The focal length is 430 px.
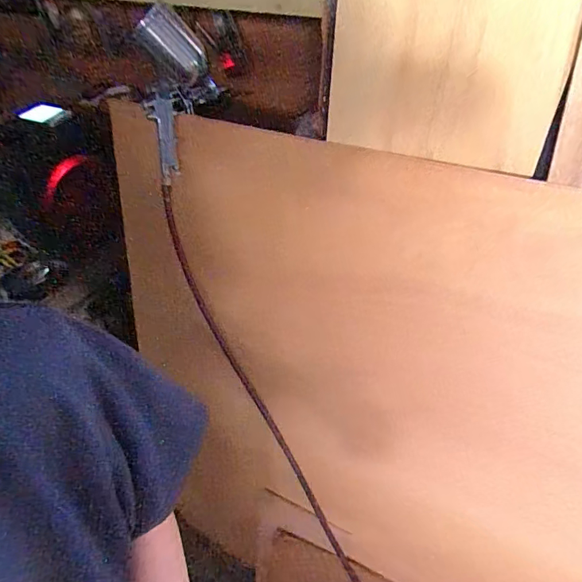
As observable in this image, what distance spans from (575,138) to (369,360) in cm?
43.0

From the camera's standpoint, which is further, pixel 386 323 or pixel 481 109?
pixel 386 323

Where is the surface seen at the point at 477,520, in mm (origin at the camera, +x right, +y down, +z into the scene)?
(348, 428, 807)

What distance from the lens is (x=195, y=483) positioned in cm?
109.3

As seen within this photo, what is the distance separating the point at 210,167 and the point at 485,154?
0.438 metres

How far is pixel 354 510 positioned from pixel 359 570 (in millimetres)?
171

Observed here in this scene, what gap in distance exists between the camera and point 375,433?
82.7 centimetres

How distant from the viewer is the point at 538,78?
0.504 m

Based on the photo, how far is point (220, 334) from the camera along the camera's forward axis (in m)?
0.921

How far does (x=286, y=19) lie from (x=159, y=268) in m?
0.535

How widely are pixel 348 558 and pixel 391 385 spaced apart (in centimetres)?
49.8

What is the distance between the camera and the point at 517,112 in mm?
531

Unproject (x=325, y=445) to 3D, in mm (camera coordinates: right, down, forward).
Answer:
(72, 320, 890)

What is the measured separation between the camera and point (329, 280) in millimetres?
712

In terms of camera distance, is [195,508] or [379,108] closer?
[379,108]

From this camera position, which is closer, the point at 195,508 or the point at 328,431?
the point at 328,431

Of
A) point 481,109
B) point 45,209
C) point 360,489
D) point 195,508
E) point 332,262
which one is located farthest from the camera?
point 45,209

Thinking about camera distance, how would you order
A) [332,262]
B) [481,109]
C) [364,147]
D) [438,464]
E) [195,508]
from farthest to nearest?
[195,508] → [438,464] → [332,262] → [364,147] → [481,109]

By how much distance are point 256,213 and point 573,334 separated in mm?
517

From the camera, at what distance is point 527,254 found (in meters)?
0.557

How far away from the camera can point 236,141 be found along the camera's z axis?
0.696 metres

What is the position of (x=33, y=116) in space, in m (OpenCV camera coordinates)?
(-0.636, -0.430, 1.051)

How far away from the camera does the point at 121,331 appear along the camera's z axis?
103.5 cm
